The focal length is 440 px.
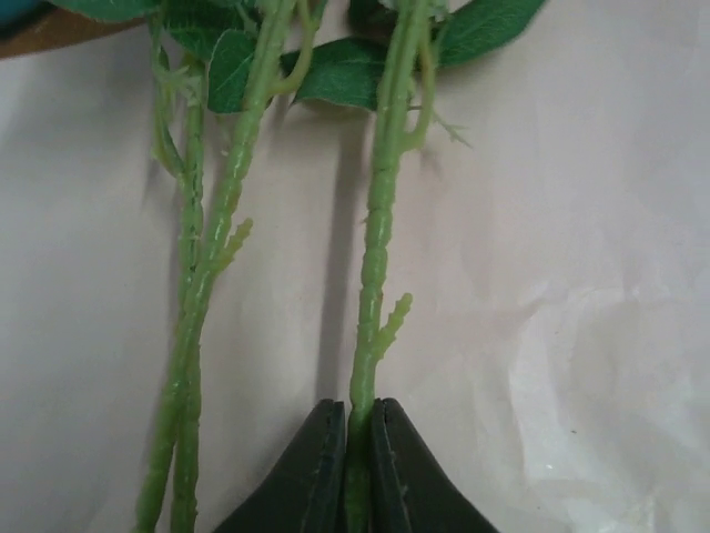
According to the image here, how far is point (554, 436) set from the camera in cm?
9.2

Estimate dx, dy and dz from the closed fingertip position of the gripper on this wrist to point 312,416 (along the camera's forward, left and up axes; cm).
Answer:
(-1.3, 0.9, 0.7)

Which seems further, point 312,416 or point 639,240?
point 639,240

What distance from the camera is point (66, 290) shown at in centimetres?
11.9

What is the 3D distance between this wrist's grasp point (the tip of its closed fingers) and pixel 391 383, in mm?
13

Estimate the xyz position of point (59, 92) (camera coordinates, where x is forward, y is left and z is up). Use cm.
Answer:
(14.4, 9.8, 5.9)

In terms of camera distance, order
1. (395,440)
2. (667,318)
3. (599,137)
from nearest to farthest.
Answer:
1. (395,440)
2. (667,318)
3. (599,137)

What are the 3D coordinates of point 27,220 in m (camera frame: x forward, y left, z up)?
(0.127, 0.096, 0.014)

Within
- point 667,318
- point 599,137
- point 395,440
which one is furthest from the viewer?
point 599,137

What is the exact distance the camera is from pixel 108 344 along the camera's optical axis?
11.3 centimetres

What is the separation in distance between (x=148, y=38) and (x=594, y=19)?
155mm

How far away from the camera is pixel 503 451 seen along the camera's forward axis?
9.2 centimetres

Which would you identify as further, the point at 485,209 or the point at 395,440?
the point at 485,209

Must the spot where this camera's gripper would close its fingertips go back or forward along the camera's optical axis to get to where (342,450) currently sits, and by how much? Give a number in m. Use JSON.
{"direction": "back", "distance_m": 0.019}

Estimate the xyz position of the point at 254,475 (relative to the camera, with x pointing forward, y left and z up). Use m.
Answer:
(0.096, 0.022, -0.046)

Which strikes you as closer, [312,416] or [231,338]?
[312,416]

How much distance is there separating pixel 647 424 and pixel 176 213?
129mm

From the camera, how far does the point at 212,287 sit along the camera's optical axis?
11.1 cm

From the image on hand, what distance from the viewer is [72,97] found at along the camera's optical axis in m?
0.14

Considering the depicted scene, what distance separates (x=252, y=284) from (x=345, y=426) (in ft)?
0.15

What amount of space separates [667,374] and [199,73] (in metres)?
0.14

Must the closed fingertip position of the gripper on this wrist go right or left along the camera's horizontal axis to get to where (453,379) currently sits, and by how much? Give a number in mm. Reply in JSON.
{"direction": "right", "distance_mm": 22}

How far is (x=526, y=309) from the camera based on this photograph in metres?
0.10

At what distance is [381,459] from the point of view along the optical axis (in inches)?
2.67

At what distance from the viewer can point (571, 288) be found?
10.4 cm

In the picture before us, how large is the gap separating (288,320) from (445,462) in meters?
0.05

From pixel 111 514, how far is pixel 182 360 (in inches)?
1.45
